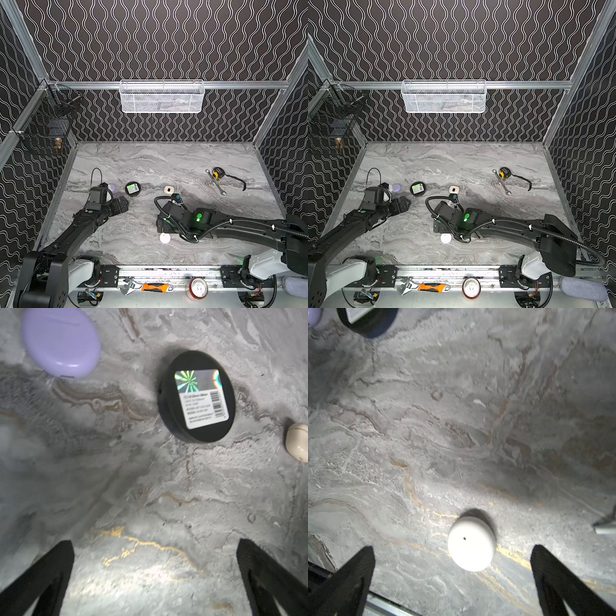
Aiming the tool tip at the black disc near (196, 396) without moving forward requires 3.6 centimetres to the right and 6.1 centimetres up.
